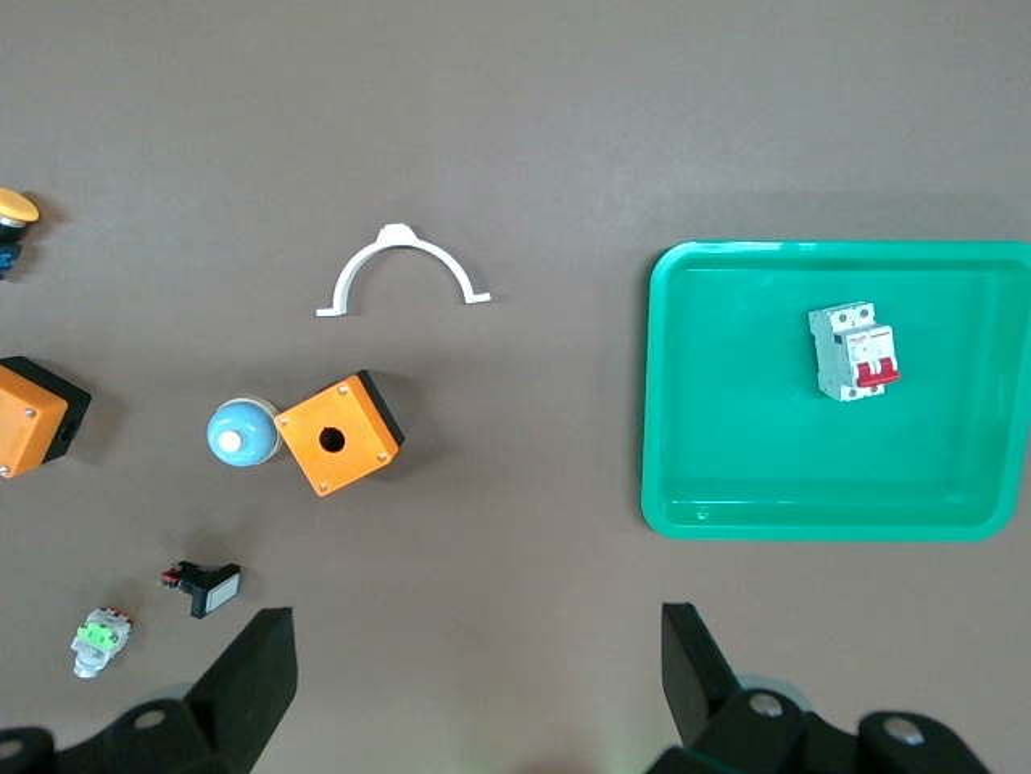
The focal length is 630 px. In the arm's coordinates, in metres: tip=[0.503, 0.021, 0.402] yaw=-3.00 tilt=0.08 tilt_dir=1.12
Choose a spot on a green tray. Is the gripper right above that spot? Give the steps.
Green tray: at (669, 420)
Going straight down, the gripper lands at: (523, 372)
Error right in the picture ≈ 0.134 m
Error up in the picture ≈ -0.045 m
Picture right, in the arm's axes = (cos(yaw), sin(yaw)) = (cos(-3.00), sin(-3.00)) = (-0.990, -0.141)
Picture up, in the arm's axes = (-sin(yaw), cos(yaw)) = (0.141, -0.990)
Move = error right · picture right + error up · picture up = 0.134 · (-0.990, -0.141) + (-0.045) · (0.141, -0.990) = (-0.139, 0.026) m
Goal = tip + move = (0.503, 0.021) + (-0.139, 0.026) = (0.364, 0.047) m
Length of the move = √((-0.139)² + 0.026²) = 0.141 m
Lined up (within 0.02 m)? 0.141 ≥ 0.02, so no
